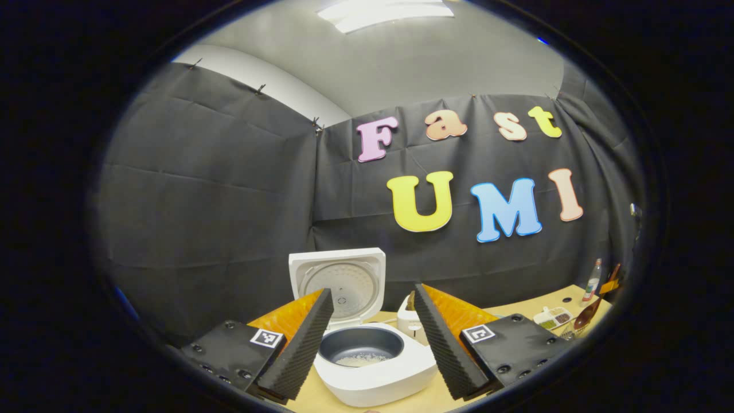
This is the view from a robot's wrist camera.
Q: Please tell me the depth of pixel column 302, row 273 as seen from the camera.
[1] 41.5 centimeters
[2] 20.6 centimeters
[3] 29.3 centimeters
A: 1
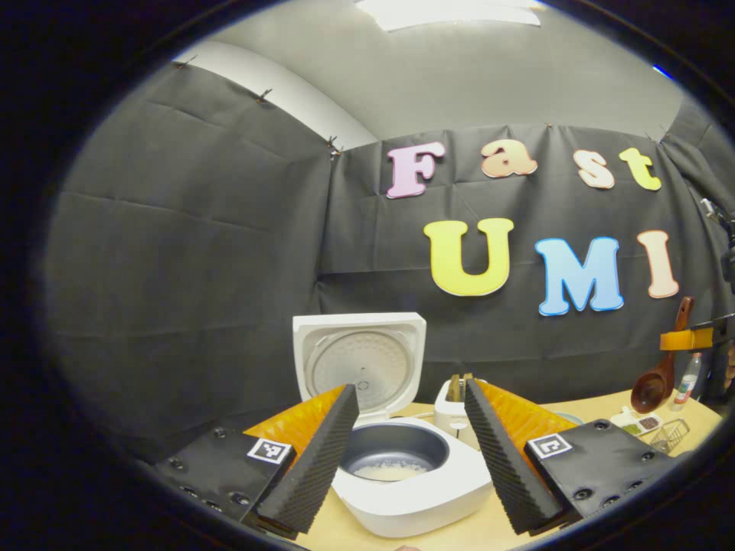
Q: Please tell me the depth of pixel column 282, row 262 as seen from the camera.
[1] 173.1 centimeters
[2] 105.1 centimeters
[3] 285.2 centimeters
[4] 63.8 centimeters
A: 2
